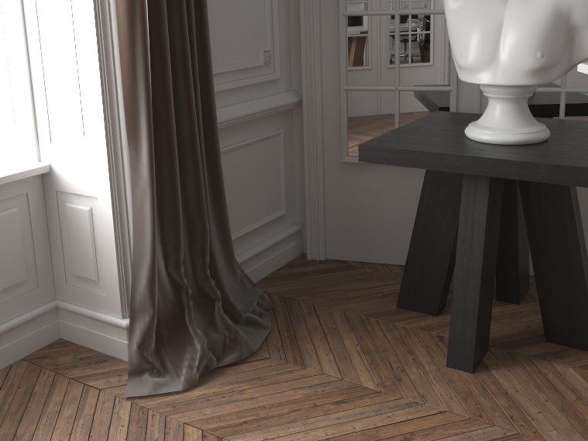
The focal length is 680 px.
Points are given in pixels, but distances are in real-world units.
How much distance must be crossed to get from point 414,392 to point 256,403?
1.66 feet

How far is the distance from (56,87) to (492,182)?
152cm

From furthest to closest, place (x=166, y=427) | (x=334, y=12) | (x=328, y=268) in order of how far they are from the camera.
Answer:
(x=328, y=268), (x=334, y=12), (x=166, y=427)

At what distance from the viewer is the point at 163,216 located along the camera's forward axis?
7.86 feet

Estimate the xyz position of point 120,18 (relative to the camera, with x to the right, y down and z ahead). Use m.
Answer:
(-0.55, -0.64, 2.12)

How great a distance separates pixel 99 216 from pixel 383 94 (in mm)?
1362

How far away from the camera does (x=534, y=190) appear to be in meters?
2.40

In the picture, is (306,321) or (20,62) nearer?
(20,62)

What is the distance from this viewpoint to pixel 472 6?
2.26m

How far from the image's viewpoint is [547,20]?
2.13 m

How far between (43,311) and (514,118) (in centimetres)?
183

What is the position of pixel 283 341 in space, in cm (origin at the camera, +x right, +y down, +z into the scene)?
(-4, 45, 262)

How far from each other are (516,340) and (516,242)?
38 cm

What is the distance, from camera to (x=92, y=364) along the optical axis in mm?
2508

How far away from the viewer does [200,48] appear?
95.6 inches

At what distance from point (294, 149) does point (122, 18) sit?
1.33 m

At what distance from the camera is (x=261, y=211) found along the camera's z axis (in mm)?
3127

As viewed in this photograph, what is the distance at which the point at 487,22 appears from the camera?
221 cm

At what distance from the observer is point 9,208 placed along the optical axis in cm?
243

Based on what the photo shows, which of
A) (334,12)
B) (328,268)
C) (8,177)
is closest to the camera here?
(8,177)

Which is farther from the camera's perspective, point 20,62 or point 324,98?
point 324,98

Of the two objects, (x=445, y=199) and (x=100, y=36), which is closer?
(x=100, y=36)

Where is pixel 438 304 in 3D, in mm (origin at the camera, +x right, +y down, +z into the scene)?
(570, 329, 2740)
